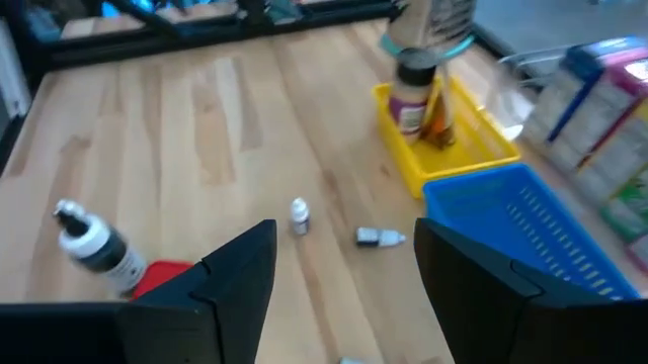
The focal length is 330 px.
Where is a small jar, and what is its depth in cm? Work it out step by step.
Position in the image: (417, 60)
Endpoints: (391, 90), (428, 99)
Span in pixels = sqrt((428 - 391)^2 + (99 - 90)^2) = 38 px
True span: about 4.2 cm
Depth = focal length * true span / span in pixels = 330 * 4.2 / 38 = 36.5 cm
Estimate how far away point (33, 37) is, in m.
0.501
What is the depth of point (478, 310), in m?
0.071
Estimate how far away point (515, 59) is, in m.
0.515
